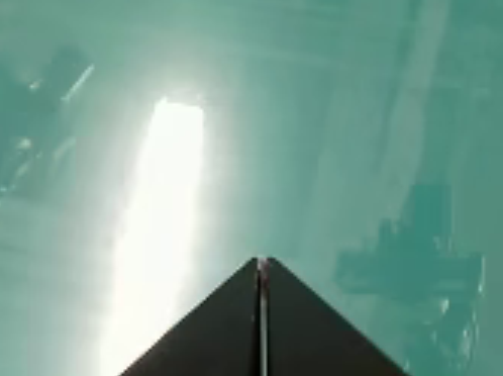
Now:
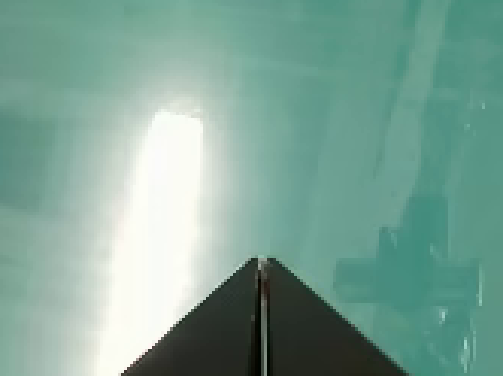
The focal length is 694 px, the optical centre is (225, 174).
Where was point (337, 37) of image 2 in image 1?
[340, 27]
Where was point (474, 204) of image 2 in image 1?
[475, 195]
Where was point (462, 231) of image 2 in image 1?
[463, 222]
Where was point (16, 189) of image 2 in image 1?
[18, 179]
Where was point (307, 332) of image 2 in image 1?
on the gripper
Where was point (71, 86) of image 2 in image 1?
[73, 76]
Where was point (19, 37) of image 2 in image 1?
[21, 27]
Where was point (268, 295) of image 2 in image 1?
on the gripper
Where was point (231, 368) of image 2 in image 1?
on the gripper
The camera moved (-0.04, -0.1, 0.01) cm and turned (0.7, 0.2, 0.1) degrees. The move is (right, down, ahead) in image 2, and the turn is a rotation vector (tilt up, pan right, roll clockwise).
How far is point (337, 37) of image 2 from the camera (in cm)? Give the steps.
Match in image 1: (340, 27)
Lens distortion: small
With the camera's turn undone = (340, 27) rotated by (-0.7, -0.2, -0.1) degrees = (337, 36)
Shift in y = 36 - 37 = -1 px, too small to triangulate
Estimated depth ≈ 36.1 cm
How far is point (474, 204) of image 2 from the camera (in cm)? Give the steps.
Match in image 1: (475, 195)
Lens distortion: small
With the camera's turn undone = (475, 195) rotated by (-0.7, -0.2, -0.1) degrees = (472, 203)
Shift in x = 472 - 474 = -2 px, too small to triangulate
Estimated depth ≈ 33.9 cm
